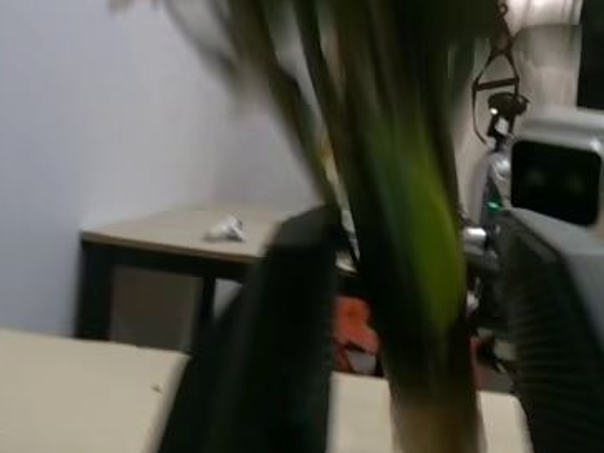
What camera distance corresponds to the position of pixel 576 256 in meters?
0.074

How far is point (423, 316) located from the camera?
9.6cm

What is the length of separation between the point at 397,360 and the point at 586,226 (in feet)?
0.722

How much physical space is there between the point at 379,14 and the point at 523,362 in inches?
1.94

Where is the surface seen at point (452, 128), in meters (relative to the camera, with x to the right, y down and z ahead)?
(0.020, -0.013, 0.087)

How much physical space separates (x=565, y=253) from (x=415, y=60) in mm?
31

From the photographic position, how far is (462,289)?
0.319 feet

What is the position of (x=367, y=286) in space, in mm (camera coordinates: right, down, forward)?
(10, 9, 95)

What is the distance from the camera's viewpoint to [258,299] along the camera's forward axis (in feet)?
0.243

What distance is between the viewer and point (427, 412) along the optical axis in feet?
0.344

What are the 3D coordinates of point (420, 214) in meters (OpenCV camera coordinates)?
(0.016, -0.002, 0.089)

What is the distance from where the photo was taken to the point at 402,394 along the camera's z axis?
106mm

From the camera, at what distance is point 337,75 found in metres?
0.086

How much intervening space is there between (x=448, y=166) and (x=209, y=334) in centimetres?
3.9

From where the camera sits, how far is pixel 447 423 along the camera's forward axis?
0.346 feet

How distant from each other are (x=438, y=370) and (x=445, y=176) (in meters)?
0.032

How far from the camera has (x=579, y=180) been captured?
0.281 m
